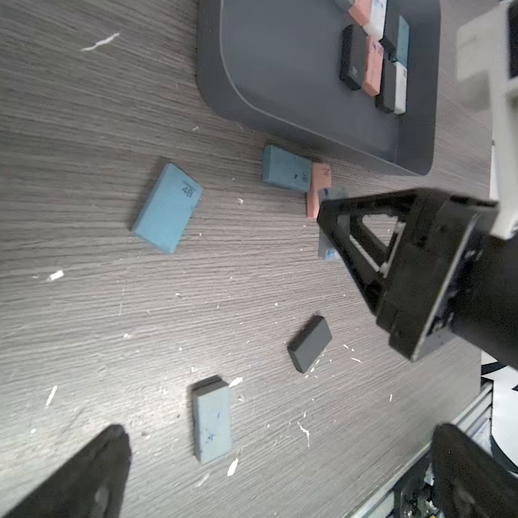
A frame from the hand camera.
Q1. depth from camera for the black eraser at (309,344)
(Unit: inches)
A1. Roughly 11 inches.

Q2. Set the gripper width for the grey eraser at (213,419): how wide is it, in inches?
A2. 1 inch or so.

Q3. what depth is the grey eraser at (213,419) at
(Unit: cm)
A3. About 21 centimetres.

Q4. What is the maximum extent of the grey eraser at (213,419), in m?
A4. It's about 0.05 metres long.

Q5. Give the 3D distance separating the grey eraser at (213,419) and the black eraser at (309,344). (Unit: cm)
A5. Approximately 10 centimetres.

